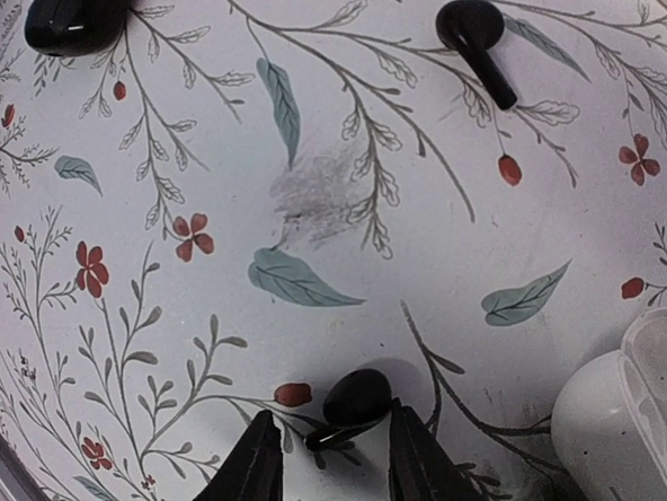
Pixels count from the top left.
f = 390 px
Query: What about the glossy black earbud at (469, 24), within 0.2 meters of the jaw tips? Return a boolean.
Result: true
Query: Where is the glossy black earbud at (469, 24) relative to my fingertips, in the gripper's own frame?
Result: right 0.034 meters; up 0.098 meters; forward 0.035 meters
